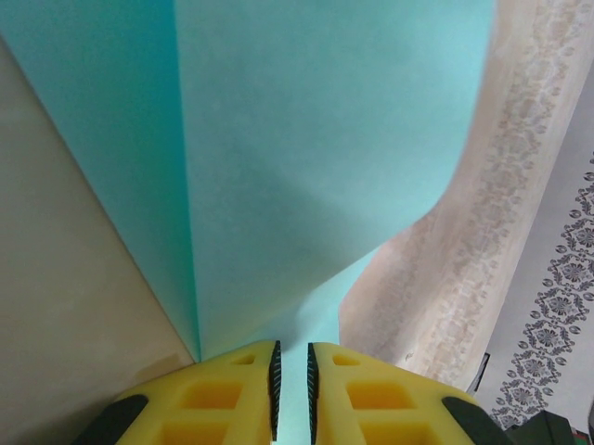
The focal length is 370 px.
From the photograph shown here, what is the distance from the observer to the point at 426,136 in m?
0.131

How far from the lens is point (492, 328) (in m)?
0.557

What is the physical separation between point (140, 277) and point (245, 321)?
1.20 inches

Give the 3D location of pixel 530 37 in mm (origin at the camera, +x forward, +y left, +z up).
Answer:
(202, -134, 105)

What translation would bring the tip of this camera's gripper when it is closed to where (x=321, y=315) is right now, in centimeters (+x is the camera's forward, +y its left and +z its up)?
(1.7, -0.9, 0.7)

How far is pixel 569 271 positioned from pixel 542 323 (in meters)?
0.097

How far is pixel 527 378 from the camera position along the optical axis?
0.619 m

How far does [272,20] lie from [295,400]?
10.2 cm

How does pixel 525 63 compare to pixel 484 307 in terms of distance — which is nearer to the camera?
pixel 525 63

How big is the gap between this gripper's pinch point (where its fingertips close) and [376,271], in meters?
0.056

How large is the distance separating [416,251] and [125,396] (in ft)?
0.437

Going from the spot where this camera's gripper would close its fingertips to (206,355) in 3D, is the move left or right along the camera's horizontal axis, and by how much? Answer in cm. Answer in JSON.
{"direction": "left", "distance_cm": 1.9}

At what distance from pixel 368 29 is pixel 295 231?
5.0 centimetres

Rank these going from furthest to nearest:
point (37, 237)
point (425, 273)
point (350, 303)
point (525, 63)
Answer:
point (525, 63)
point (425, 273)
point (350, 303)
point (37, 237)

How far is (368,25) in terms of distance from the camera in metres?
0.084

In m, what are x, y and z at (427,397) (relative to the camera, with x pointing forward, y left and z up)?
(0.064, -0.024, -0.030)

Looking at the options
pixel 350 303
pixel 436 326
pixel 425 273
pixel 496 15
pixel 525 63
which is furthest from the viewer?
pixel 436 326

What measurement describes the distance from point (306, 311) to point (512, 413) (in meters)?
0.729

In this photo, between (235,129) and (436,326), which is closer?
(235,129)

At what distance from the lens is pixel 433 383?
0.069 m

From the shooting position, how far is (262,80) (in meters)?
0.065

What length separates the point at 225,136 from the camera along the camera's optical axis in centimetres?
6.3

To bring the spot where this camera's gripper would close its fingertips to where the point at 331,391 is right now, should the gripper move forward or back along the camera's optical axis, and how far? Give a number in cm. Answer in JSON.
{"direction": "back", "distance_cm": 2.8}

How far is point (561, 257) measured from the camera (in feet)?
1.891

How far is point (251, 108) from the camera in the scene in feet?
0.215

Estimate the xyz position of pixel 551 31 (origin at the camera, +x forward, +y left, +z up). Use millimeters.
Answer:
(239, -173, 128)

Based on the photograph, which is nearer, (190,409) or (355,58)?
(190,409)
